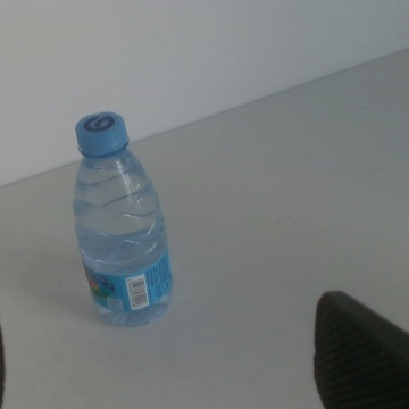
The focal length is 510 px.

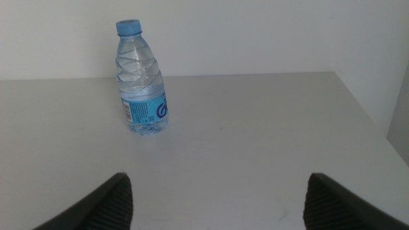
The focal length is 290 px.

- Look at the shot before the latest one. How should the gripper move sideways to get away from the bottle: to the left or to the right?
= right
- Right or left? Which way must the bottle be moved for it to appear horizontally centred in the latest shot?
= right
